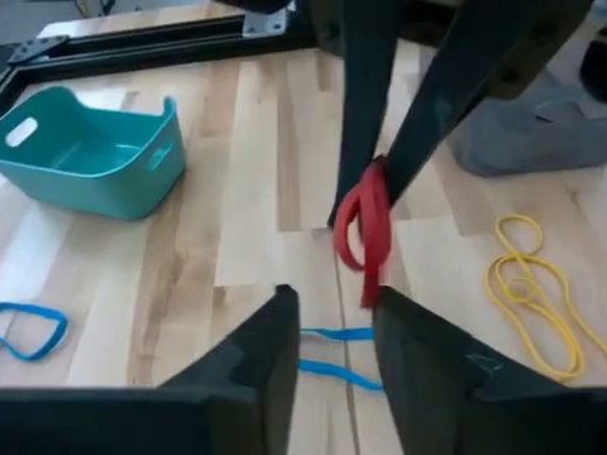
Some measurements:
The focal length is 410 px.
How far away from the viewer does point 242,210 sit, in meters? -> 0.328
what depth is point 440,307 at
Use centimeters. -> 25.6
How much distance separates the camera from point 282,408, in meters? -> 0.075
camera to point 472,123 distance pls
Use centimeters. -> 29.4
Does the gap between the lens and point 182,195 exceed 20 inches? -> no
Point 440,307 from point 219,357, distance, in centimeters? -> 21.6
